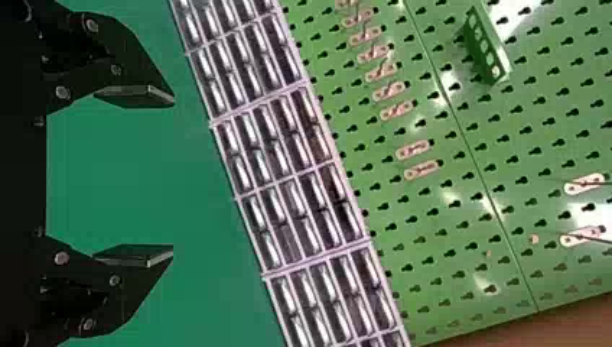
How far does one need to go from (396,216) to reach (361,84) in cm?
32.2

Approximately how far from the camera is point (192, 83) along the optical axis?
0.645 meters

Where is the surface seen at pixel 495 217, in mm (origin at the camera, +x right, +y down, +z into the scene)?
(415, 91, 682)

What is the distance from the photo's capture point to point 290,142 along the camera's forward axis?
0.611 meters

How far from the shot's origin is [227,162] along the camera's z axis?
24.96 inches

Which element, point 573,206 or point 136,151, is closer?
point 136,151

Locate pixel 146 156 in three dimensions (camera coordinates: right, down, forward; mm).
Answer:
(-224, -27, 431)

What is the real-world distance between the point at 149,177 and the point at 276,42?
0.372 metres

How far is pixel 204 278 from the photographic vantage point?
0.464m

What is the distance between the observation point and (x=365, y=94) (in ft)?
2.442

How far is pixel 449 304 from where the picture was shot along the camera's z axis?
2.270ft

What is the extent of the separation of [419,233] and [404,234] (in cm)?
3.2

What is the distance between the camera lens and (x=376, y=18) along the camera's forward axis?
747 millimetres

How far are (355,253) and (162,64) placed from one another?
493 mm

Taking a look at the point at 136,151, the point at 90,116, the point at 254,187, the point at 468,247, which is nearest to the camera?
the point at 90,116

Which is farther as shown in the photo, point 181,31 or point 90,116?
point 181,31

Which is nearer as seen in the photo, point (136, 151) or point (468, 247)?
point (136, 151)

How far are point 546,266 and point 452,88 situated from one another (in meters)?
0.436

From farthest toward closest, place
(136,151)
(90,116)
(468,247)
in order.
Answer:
1. (468,247)
2. (136,151)
3. (90,116)

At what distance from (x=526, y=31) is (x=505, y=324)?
65.3 centimetres

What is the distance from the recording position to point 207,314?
444mm

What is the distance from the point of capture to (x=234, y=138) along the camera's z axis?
0.634 meters

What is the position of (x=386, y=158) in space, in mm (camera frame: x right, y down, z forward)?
(184, -42, 730)
